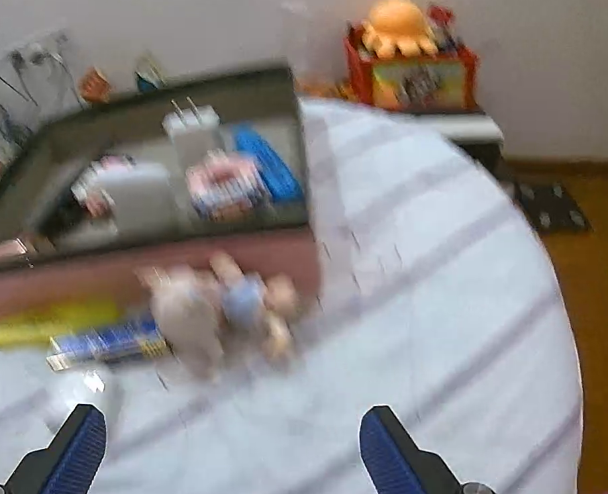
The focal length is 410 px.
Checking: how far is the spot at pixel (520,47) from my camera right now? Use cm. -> 111.9 cm
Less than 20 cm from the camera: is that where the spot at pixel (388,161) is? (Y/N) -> N
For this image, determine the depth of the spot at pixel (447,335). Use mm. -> 212 mm
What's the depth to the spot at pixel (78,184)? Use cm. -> 31.9 cm
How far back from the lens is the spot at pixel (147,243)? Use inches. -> 8.3 in
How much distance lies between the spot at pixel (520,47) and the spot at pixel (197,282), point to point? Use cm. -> 138.6 cm
